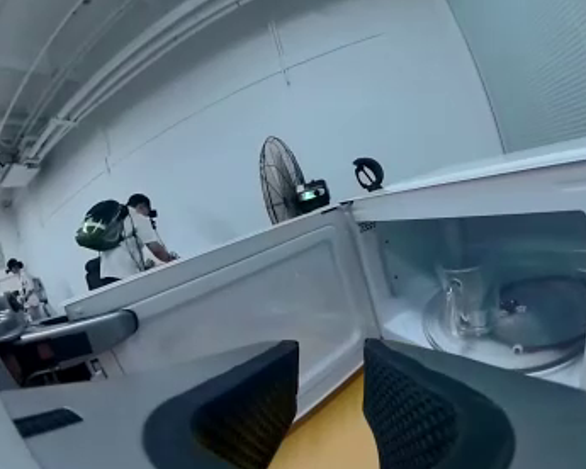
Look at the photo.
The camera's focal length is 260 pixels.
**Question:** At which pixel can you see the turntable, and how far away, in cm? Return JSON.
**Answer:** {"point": [540, 310], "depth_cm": 24.0}

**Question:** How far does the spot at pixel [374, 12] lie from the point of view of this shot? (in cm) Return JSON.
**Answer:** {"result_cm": 152.1}

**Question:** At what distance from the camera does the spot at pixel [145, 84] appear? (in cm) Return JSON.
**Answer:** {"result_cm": 244.7}

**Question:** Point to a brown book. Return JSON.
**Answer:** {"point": null}

